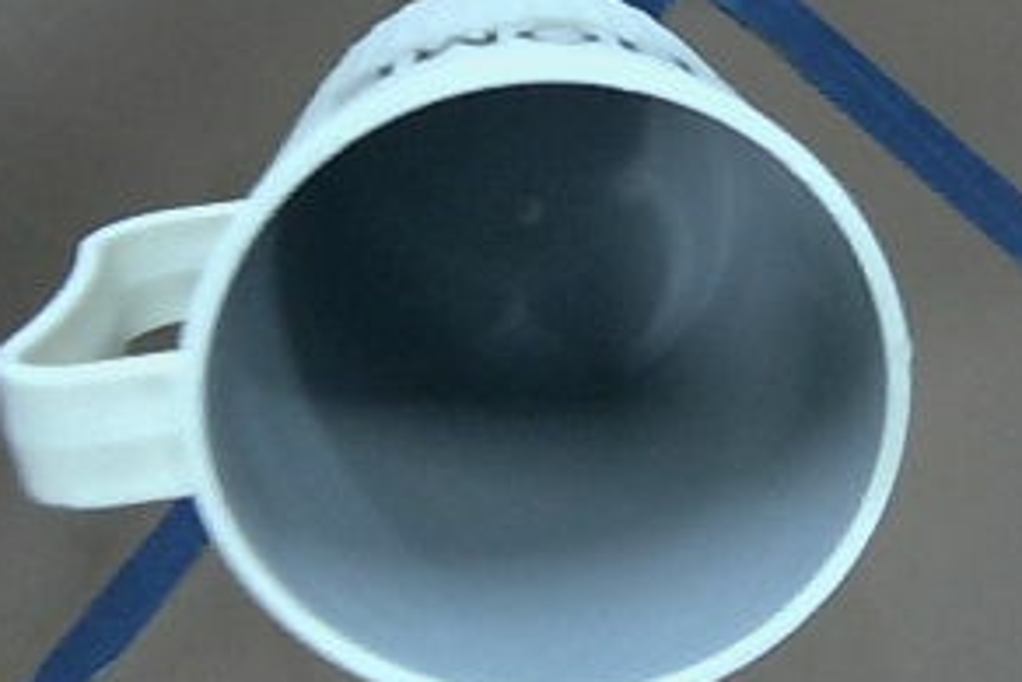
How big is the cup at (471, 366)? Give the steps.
Physical size: about 8.3 cm
Edge pixels: (256, 182), (785, 635)
Apparent size = sqrt((785 - 256)^2 + (635 - 182)^2) = 696 px
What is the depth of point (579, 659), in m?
0.206
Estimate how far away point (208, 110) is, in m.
0.268
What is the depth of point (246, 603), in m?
0.292
